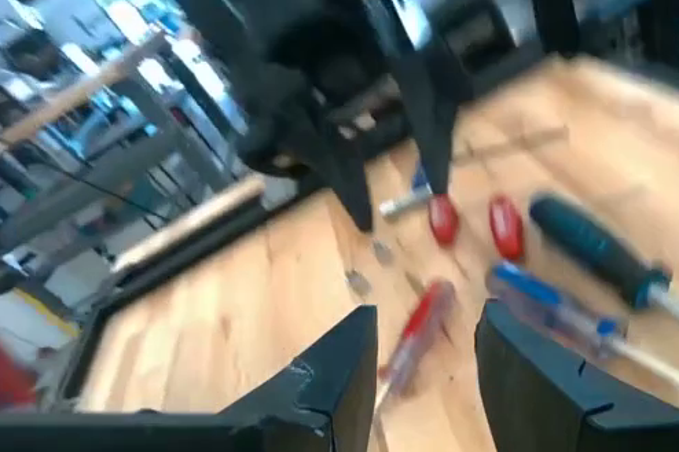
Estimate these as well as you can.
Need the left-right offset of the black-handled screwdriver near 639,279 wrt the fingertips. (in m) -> Right by 0.142 m
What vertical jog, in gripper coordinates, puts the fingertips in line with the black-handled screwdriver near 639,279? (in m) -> Down by 0.056 m
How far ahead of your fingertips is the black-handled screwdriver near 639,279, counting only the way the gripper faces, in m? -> 0.153 m
